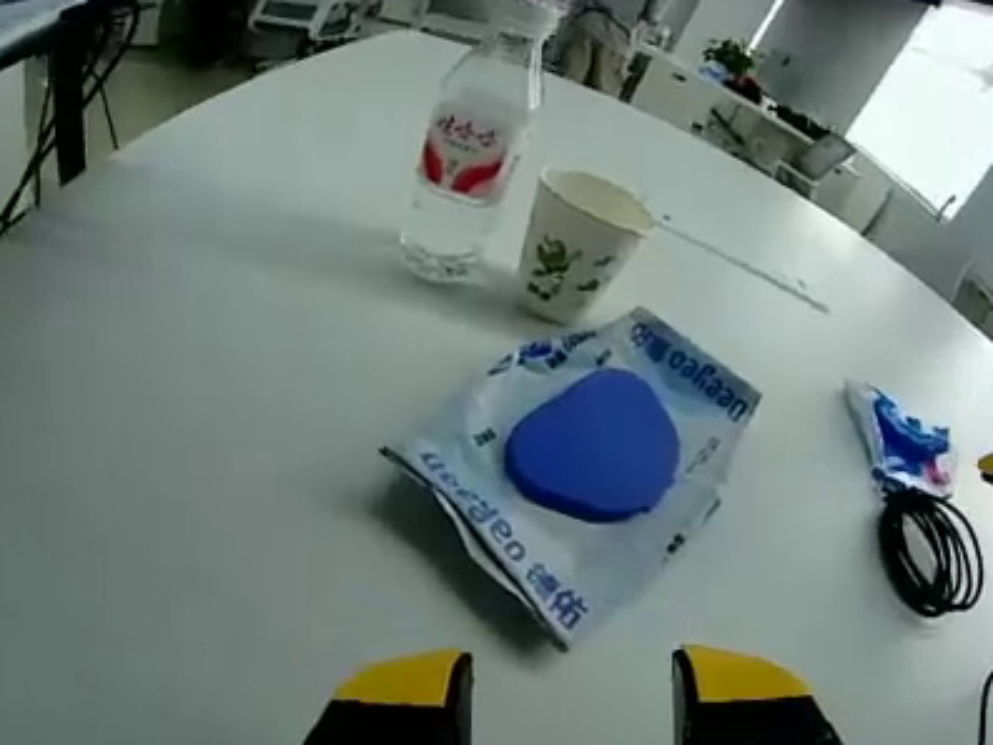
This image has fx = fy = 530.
To pick up the paper cup located at (x=588, y=224), how wide is it across in m?
Around 0.058 m.
For this image, determine the depth of the bottle located at (x=482, y=119). (in m)
Around 0.233 m.
